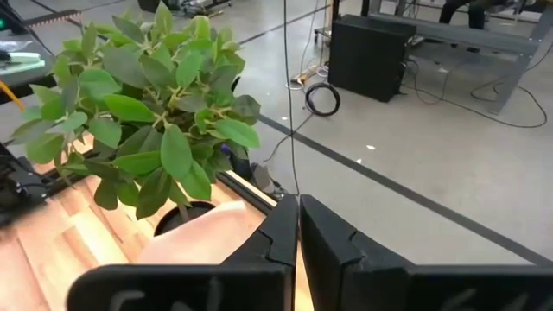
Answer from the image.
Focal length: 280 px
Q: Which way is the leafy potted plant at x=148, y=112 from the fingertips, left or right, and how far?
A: left: 11.9 cm
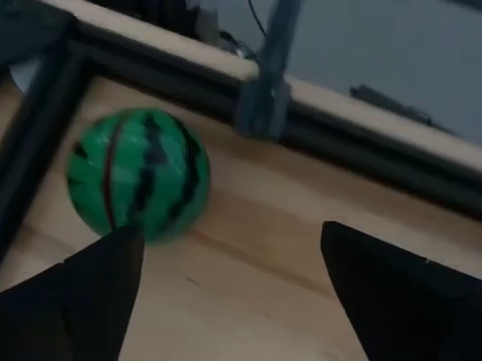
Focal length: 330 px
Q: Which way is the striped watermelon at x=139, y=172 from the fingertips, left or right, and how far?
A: left: 3.5 cm
